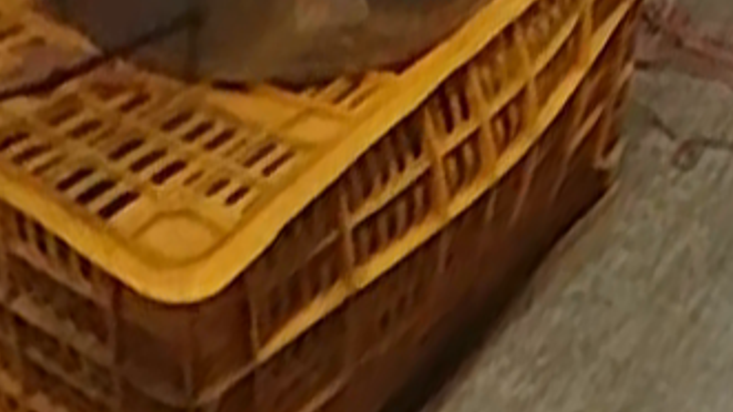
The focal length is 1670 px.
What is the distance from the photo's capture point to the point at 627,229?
1.731 meters

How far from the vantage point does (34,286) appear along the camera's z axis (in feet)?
3.879

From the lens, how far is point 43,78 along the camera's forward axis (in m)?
1.225

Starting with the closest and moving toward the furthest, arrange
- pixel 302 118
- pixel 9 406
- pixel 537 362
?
pixel 302 118 < pixel 9 406 < pixel 537 362

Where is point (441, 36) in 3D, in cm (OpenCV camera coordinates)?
(5.6, -12.6, 124.2)

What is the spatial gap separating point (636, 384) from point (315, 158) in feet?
1.641

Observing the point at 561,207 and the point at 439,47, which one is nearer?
the point at 439,47

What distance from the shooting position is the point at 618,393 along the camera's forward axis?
5.038ft

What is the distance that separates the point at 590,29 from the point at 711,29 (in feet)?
1.662

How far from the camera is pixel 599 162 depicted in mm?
1624

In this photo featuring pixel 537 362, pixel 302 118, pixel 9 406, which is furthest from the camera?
pixel 537 362

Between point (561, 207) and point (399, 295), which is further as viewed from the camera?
point (561, 207)

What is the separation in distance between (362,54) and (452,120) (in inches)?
4.20

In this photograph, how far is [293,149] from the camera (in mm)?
1170

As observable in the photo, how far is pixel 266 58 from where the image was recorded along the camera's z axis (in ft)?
3.998

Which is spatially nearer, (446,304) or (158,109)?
(158,109)

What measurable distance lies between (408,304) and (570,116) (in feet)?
0.703

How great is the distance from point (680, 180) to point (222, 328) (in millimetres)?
774

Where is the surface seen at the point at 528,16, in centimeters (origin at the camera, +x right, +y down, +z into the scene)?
(13.0, -15.2, 133.5)

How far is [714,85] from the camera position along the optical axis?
1.806 metres

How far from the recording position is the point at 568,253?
1.572 m

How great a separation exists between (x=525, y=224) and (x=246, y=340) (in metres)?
0.403

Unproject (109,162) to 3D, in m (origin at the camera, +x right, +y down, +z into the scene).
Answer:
(-0.176, -0.030, 1.167)
